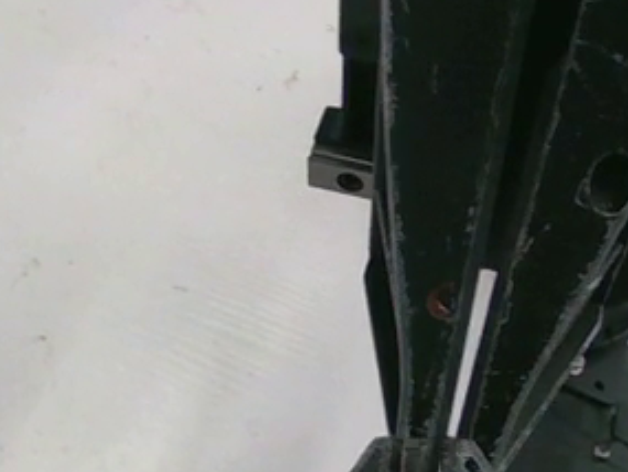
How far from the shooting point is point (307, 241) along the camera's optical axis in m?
0.539

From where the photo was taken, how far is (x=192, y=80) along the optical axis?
0.582 m

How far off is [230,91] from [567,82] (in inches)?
17.94

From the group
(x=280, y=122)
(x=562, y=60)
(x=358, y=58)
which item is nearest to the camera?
(x=562, y=60)

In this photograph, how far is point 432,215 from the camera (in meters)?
0.152

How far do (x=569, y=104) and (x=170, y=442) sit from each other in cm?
34.2

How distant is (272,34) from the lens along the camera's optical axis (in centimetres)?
62.5

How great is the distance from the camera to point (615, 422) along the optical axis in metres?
0.524

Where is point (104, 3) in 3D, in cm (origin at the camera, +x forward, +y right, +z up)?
(59.6, -11.9, 13.4)

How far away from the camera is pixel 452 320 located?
0.500ft

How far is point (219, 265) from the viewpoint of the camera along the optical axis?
51.3 cm

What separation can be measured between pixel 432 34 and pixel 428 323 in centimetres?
4.5

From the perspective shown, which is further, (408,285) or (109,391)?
(109,391)

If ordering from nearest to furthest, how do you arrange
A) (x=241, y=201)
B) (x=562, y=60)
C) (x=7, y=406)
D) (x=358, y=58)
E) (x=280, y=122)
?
(x=562, y=60) < (x=358, y=58) < (x=7, y=406) < (x=241, y=201) < (x=280, y=122)

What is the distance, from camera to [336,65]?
62.7 centimetres

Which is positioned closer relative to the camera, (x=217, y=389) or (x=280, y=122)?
(x=217, y=389)

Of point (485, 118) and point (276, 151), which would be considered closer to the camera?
point (485, 118)

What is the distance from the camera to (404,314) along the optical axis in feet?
0.508

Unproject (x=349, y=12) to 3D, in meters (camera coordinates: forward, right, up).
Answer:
(0.179, 0.007, 0.040)

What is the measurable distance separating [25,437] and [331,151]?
279 millimetres

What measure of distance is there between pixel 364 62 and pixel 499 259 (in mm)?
61

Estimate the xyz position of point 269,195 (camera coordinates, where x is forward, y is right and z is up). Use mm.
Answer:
(551, -23, 22)

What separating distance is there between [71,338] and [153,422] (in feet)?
0.183
